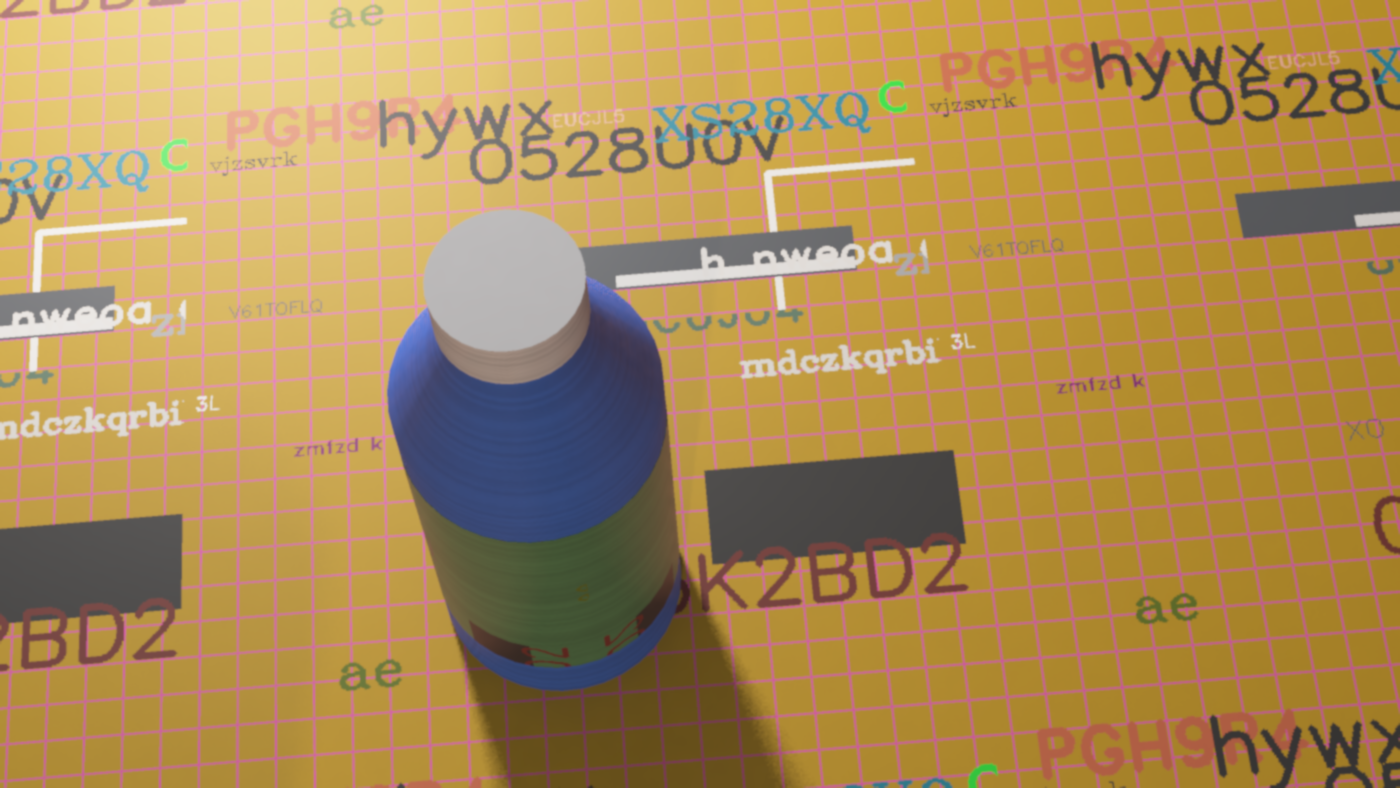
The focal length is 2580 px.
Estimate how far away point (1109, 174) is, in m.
0.648
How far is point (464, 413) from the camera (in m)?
0.491
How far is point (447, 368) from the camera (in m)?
0.489
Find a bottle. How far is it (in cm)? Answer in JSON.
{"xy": [538, 455], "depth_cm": 49.4}
